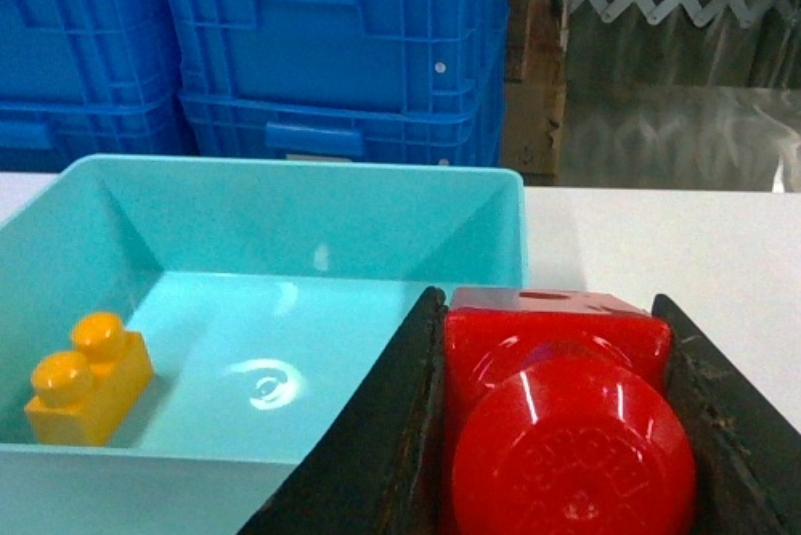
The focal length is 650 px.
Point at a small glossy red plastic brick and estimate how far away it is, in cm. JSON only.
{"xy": [567, 447], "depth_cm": 6.8}
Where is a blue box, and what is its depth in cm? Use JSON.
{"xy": [325, 29], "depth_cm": 61.9}
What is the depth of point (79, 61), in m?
0.623
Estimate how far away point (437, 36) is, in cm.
60.9
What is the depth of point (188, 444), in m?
0.368
